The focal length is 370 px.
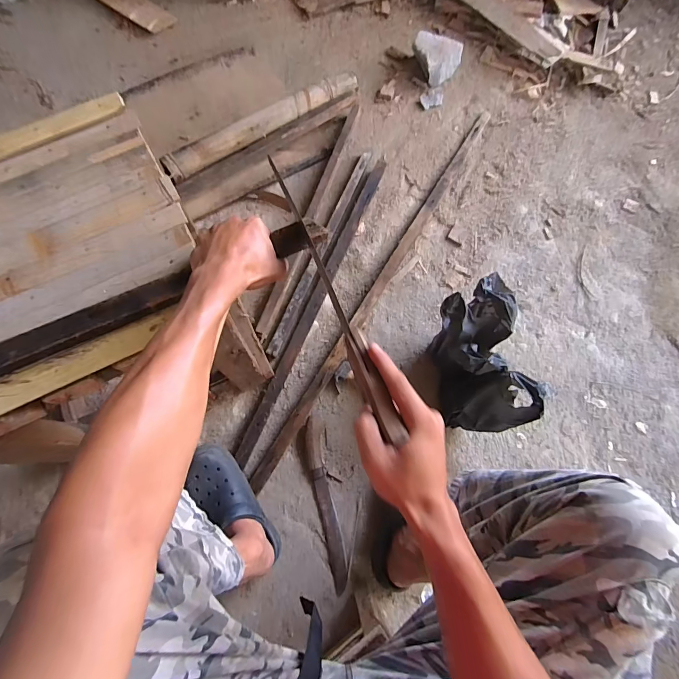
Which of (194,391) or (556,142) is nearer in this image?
(194,391)

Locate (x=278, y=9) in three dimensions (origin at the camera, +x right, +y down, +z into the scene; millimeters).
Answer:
(-186, -1004, 1144)

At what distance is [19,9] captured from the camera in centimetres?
111.7

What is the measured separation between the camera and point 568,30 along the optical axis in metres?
1.16

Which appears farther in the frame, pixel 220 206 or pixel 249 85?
pixel 249 85

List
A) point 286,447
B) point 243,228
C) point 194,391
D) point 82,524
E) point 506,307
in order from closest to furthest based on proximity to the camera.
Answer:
point 82,524 → point 194,391 → point 243,228 → point 506,307 → point 286,447

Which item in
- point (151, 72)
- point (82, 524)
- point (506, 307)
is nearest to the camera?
point (82, 524)

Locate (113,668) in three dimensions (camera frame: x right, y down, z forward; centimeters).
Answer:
(-11.7, 17.1, 18.6)

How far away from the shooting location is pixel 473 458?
0.83 meters

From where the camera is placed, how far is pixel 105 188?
1.566 ft

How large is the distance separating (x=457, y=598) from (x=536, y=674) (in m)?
0.09

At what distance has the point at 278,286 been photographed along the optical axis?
83.9 centimetres

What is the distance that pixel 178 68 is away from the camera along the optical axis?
1.07 m

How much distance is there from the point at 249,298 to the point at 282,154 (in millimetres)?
401

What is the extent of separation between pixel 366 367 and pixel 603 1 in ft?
4.96

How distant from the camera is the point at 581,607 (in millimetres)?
357

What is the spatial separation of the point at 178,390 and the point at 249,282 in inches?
5.97

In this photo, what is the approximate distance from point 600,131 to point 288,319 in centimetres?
109.1

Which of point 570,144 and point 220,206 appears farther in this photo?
point 570,144

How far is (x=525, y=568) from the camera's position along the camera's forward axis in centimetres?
39.7

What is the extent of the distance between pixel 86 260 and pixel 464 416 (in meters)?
0.72

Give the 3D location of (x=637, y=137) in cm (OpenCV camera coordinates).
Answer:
(87.2, -59.0, 109.9)

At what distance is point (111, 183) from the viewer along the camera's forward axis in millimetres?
480
